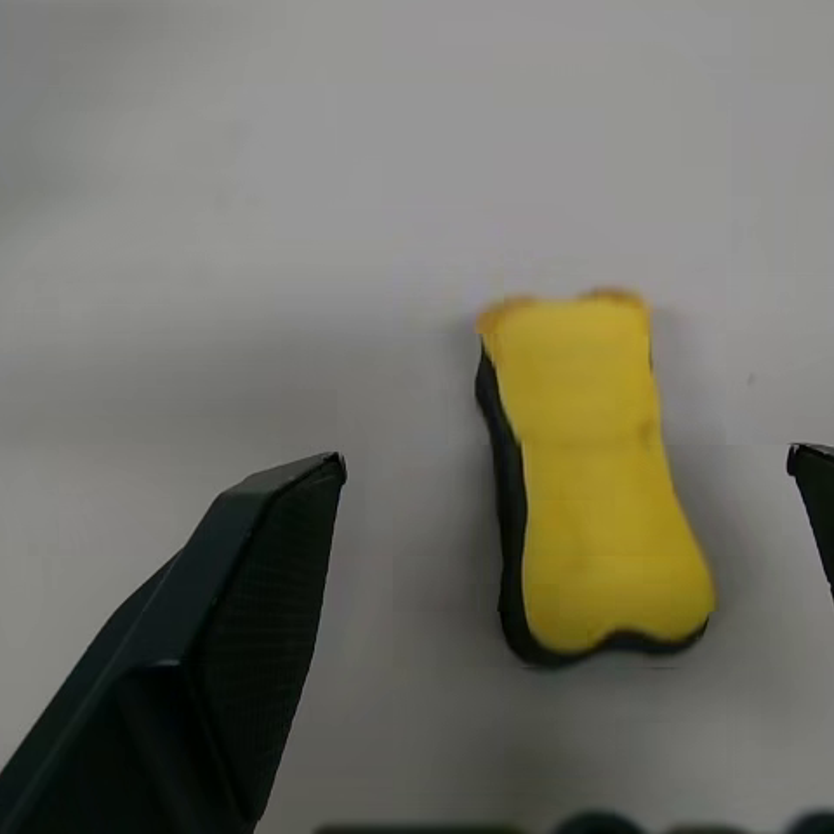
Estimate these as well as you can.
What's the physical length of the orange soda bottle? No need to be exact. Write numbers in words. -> not in view
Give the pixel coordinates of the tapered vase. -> not in this picture
